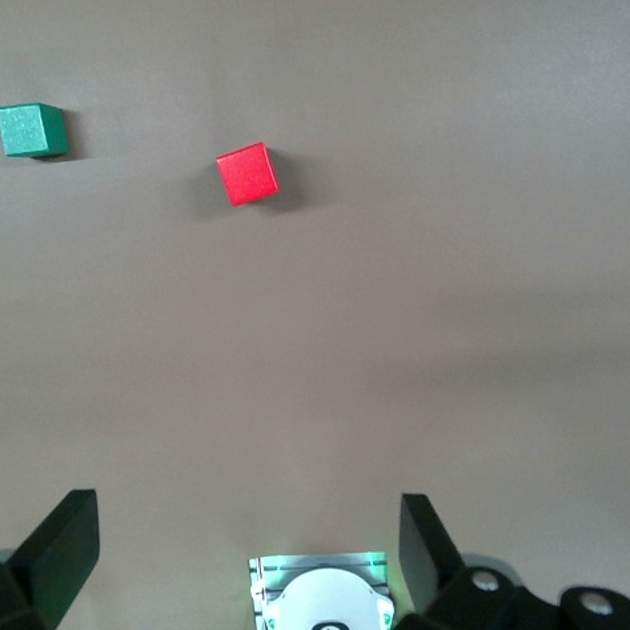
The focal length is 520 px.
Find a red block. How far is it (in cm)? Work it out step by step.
Position in the image: (247, 173)
Edge pixels: (239, 149), (258, 201)
Span in pixels = √((258 − 239)² + (201 − 149)²) = 55 px
True span ≈ 5.6 cm
Depth = focal length × true span ÷ span in pixels = 520 × 5.6 ÷ 55 = 52.9 cm
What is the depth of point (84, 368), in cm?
66.1
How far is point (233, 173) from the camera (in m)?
0.546
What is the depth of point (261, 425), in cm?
67.6
